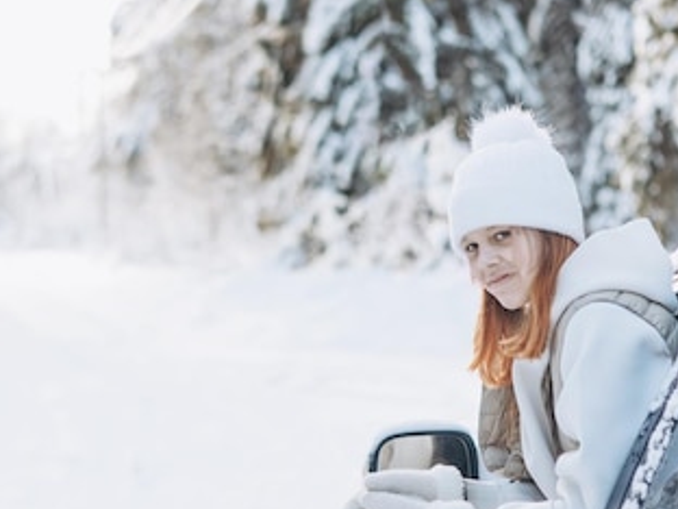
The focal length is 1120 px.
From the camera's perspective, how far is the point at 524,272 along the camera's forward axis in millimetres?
2588

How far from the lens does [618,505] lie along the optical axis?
2043mm

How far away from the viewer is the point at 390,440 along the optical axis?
271 cm

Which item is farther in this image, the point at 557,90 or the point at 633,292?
the point at 557,90

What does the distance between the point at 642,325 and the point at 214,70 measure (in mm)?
23776

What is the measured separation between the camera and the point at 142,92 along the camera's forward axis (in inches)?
1110

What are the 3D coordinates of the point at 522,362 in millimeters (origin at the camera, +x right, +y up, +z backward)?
(403, -237, -2465)

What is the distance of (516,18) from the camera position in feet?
59.8

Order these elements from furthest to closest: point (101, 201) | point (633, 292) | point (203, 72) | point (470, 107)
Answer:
point (101, 201) > point (203, 72) > point (470, 107) > point (633, 292)

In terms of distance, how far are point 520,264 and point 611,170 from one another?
56.9ft

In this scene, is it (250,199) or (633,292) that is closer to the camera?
(633,292)

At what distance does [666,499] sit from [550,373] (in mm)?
351

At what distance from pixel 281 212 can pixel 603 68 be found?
6290mm

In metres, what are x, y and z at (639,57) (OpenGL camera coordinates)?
(3.30, 2.16, -12.44)

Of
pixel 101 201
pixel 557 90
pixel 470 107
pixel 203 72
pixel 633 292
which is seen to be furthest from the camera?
pixel 101 201

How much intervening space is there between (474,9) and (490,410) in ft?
50.7

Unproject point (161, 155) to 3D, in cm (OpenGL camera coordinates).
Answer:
(-485, 271, -3050)

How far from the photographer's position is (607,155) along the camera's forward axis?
19.3 meters

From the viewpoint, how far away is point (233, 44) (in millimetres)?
24249

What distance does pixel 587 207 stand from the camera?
64.8 feet

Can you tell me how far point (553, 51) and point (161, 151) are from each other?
41.3 feet

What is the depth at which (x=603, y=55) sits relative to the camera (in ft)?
60.8
